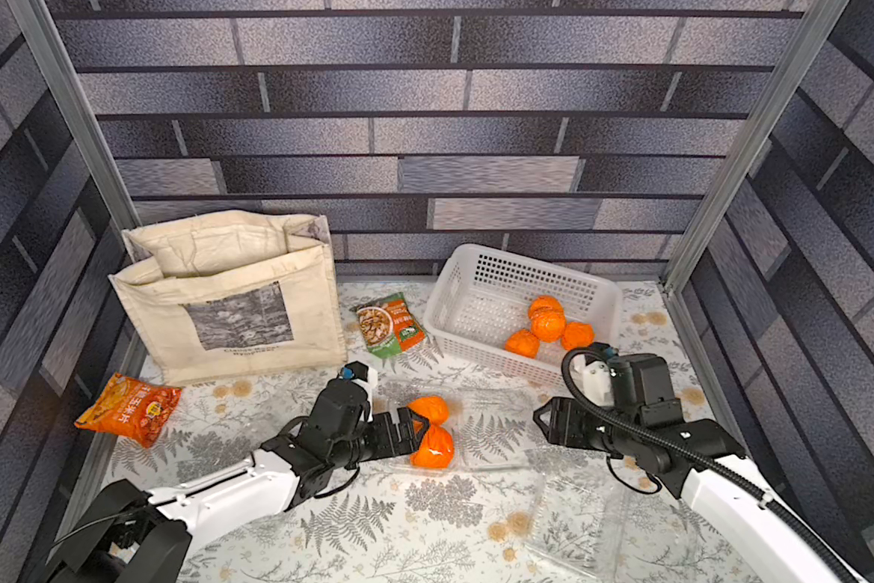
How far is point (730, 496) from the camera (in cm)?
51.4
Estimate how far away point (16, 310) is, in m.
0.813
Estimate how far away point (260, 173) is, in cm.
107.3
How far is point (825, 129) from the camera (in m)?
0.842
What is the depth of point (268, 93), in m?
0.950
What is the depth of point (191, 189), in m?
1.094
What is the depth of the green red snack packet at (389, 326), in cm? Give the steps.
Opposite edges: (376, 299), (402, 353)
True size ≈ 13.1 cm
Size in the image = √((402 − 376)² + (353 − 299)²) = 60 px
Focal length ≈ 540 px
Distance = focal length × true size ÷ size in the image = 540 × 13.1 ÷ 60 = 117.9 cm
